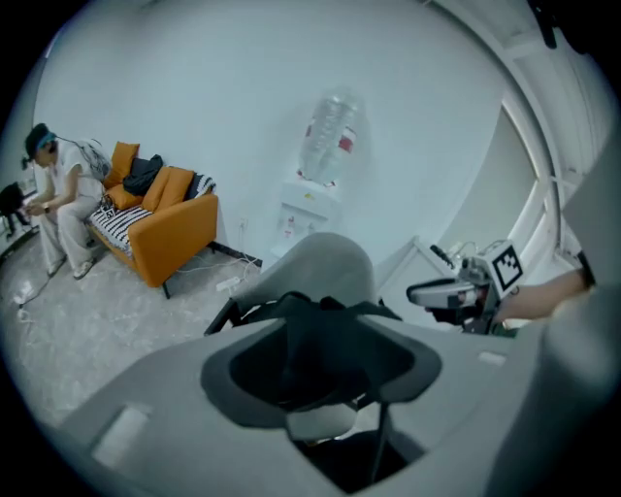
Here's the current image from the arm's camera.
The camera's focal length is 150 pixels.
Who's closer to the camera, the point at [208, 165] or the point at [279, 274]?
A) the point at [208, 165]
B) the point at [279, 274]
B)

What's the distance from my viewpoint to the point at [207, 241]?
A) 2075 millimeters
B) 1073 millimeters
B)

Depth of the point at [230, 151] from the viewer?
A) 1340 millimeters
B) 538 millimeters
C) 849 millimeters
C)

